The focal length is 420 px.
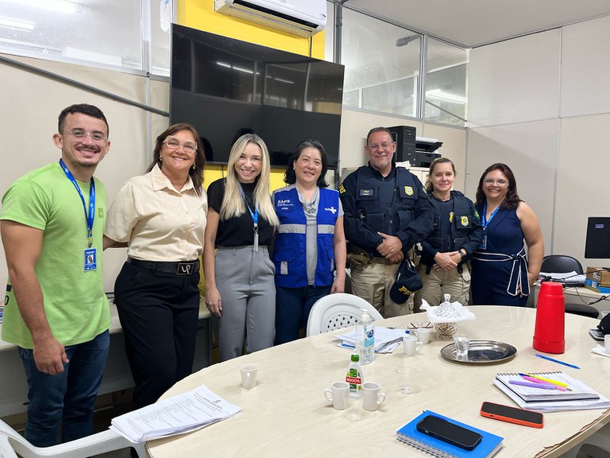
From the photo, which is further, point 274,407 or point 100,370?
point 100,370

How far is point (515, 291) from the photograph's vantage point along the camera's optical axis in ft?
10.0

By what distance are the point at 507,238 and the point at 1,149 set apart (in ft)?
11.0

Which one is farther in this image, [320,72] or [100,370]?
[320,72]

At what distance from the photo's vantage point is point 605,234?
3.11 metres

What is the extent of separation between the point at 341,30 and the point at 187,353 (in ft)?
11.5

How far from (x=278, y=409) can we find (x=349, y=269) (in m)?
2.17

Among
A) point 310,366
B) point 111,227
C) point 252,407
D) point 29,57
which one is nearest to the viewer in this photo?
point 252,407

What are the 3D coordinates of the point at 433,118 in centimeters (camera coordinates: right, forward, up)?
(159, 523, 137)

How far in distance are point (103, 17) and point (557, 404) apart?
3.25 meters

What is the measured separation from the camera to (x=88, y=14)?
2.75m

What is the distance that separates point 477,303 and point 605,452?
1.66m

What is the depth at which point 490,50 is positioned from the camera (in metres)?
5.36

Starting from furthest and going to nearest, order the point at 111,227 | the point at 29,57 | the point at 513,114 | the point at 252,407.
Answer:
the point at 513,114 > the point at 29,57 > the point at 111,227 > the point at 252,407

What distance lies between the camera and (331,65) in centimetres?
370

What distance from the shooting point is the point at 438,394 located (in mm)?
1403

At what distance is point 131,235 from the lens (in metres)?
2.00

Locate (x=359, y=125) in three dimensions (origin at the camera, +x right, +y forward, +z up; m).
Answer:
(0.56, 4.34, 1.06)

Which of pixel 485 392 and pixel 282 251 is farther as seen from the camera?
pixel 282 251

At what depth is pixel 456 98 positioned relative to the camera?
18.2ft

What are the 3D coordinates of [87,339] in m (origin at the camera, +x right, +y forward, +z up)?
(-0.88, 1.71, -0.44)

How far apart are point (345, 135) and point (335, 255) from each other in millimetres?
1883

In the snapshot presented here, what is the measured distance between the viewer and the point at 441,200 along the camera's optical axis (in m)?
3.14
